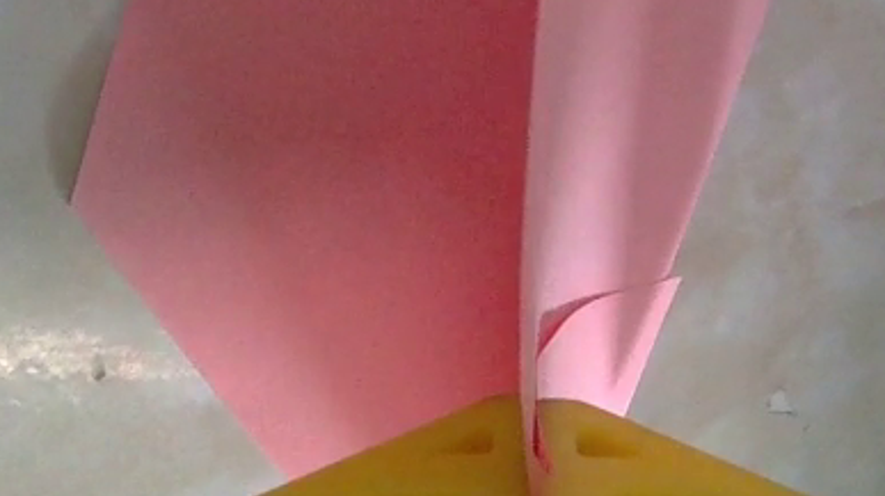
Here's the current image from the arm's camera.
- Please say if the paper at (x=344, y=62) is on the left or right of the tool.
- left
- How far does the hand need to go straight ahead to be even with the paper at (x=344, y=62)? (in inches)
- around 1.6 in
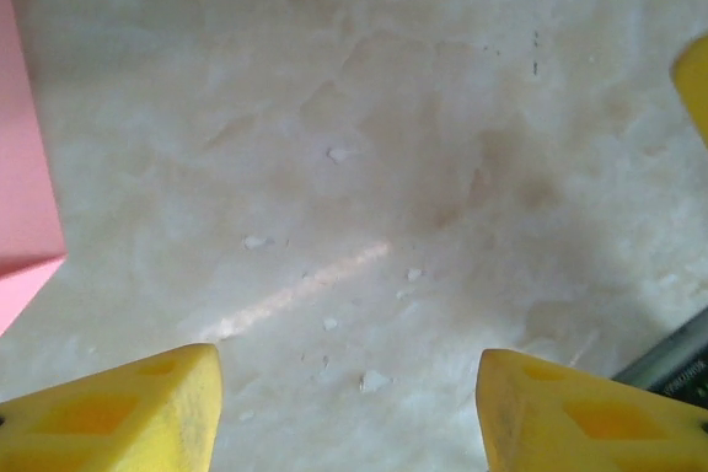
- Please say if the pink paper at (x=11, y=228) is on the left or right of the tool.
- left
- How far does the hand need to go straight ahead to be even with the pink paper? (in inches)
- around 2.9 in
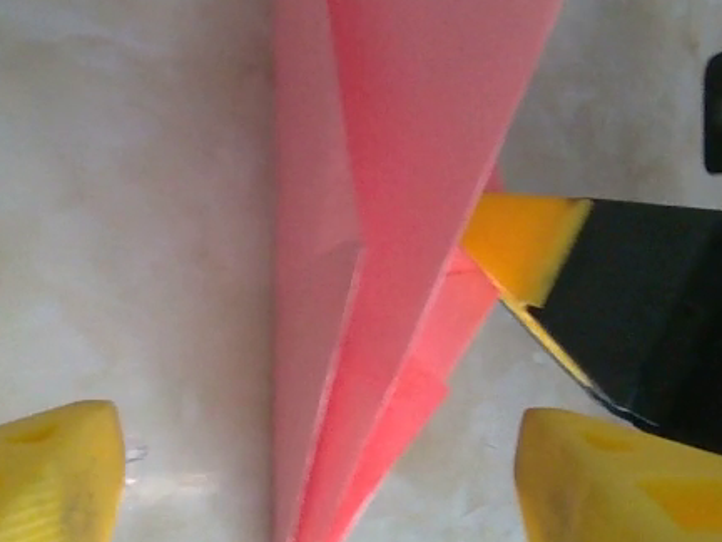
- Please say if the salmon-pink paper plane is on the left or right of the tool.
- right
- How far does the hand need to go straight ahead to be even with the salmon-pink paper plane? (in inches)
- around 3.3 in
